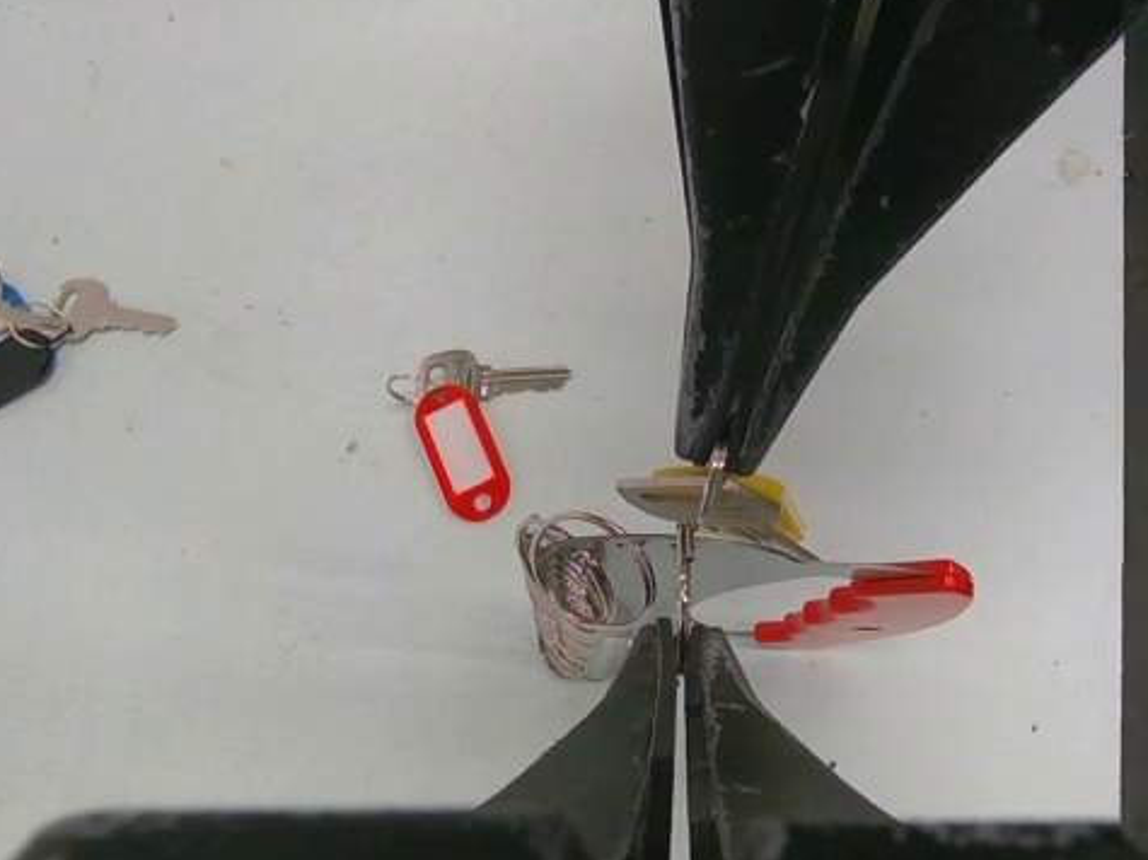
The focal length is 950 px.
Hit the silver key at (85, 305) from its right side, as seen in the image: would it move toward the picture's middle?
no
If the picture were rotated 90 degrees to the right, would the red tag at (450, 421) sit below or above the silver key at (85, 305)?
below
